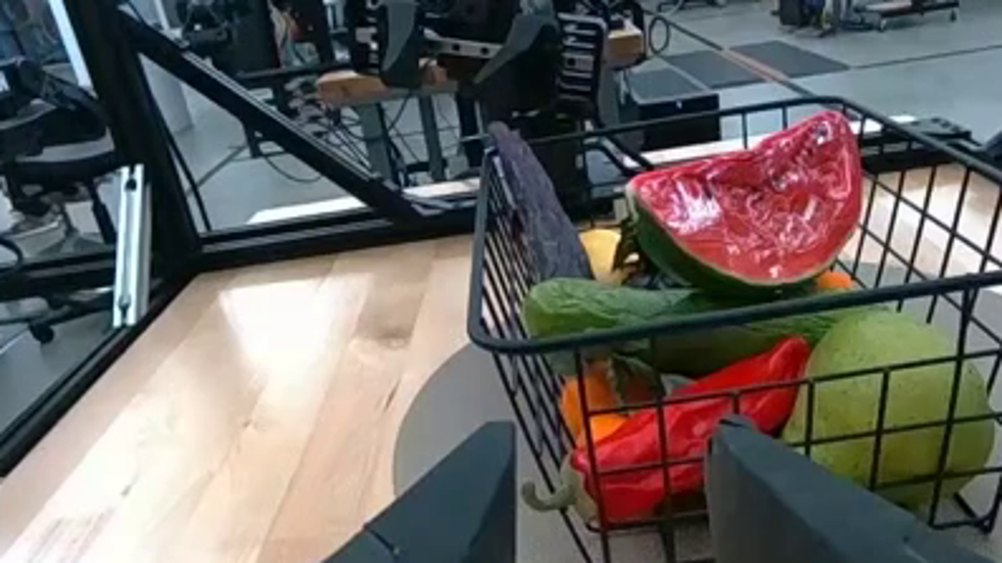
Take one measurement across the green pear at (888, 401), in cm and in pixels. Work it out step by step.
Physical span ≈ 7.7 cm
Edge pixels: (808, 363), (990, 450)
Apparent span = sqrt((990 - 808)^2 + (450 - 363)^2) = 202 px
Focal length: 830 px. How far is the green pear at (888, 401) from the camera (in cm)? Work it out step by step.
Depth = focal length * physical span / apparent span = 830 * 7.7 / 202 = 31.6 cm
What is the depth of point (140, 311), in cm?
68.6
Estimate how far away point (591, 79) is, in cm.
58.0
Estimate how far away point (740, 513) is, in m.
0.095
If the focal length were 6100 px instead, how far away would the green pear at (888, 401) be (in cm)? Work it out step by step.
Depth = focal length * physical span / apparent span = 6100 * 7.7 / 202 = 232.5 cm
